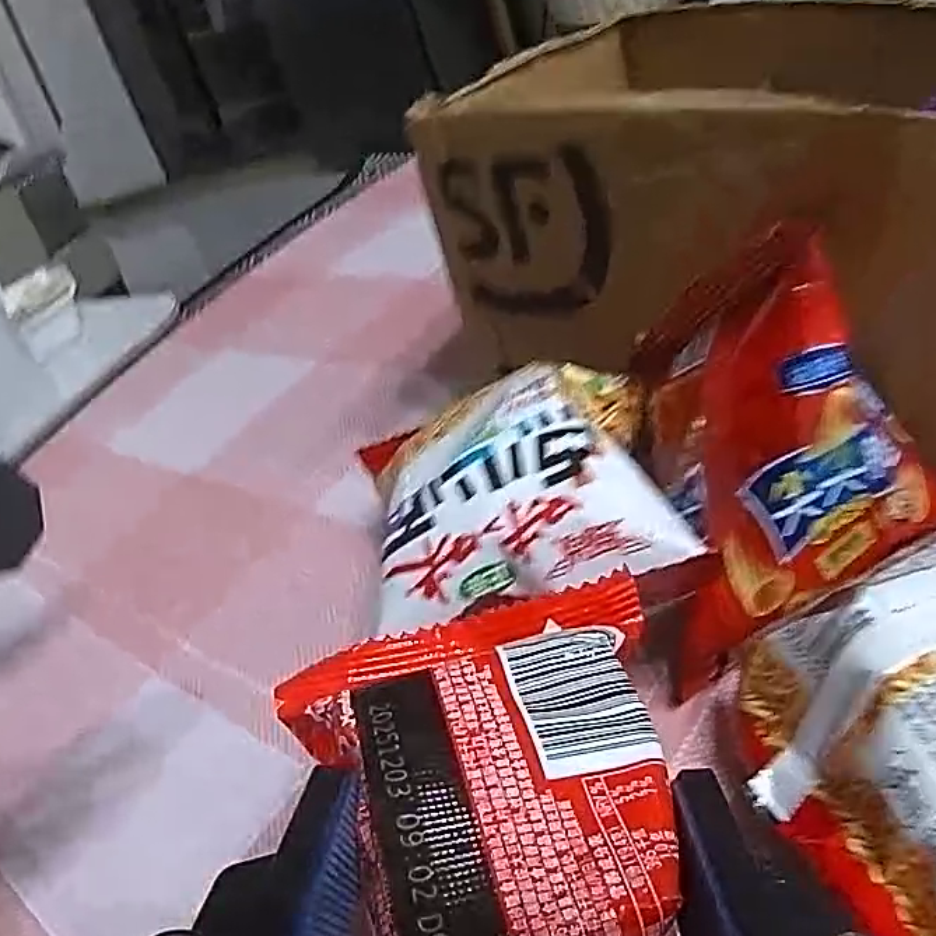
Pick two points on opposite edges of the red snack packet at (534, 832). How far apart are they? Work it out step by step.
True size ≈ 4.3 cm
Opposite edges: (366, 868), (671, 804)
Size in the image = √((671 − 366)² + (868 − 804)²) = 312 px
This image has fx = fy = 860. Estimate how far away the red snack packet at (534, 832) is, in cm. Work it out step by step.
Depth = focal length × true size ÷ size in the image = 860 × 4.3 ÷ 312 = 11.9 cm
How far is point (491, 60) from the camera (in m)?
1.960
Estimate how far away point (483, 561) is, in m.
0.158
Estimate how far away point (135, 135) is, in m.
2.543
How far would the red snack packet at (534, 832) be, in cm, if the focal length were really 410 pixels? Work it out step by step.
Depth = focal length × true size ÷ size in the image = 410 × 4.3 ÷ 312 = 5.7 cm
